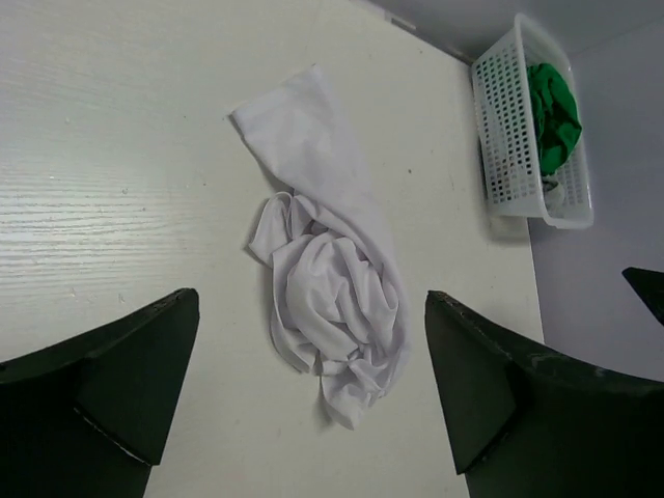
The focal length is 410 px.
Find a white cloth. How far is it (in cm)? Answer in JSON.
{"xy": [339, 315], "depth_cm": 38.1}
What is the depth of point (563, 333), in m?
0.83
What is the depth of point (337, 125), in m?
0.48
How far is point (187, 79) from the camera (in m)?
0.36
